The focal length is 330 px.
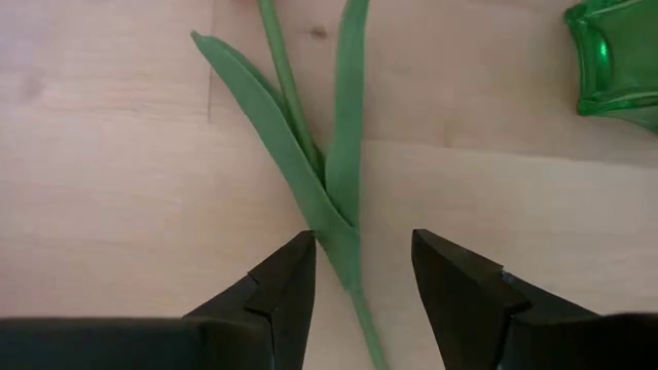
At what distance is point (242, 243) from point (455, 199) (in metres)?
0.079

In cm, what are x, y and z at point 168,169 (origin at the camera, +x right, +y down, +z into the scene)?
(-5.8, -0.7, 11.7)

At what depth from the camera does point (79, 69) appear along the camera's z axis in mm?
111

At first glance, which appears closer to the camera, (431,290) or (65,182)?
(431,290)

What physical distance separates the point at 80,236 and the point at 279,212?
7.4 centimetres

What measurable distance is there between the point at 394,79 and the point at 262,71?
0.145 ft

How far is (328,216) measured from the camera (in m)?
0.117

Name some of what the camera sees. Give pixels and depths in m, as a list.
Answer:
- tulip stem (350,252): 0.120 m
- tabletop (103,154): 0.116 m

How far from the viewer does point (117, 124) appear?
0.114 meters

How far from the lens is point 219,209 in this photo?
0.119 metres

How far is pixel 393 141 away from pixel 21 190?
134mm

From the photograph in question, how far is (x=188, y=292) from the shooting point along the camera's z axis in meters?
0.125

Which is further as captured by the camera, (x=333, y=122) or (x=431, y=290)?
(x=333, y=122)

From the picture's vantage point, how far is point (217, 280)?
12.4 cm

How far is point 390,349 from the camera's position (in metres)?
0.129

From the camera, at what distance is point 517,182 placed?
117mm

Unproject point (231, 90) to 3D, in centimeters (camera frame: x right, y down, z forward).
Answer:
(-3.4, -3.3, 11.2)
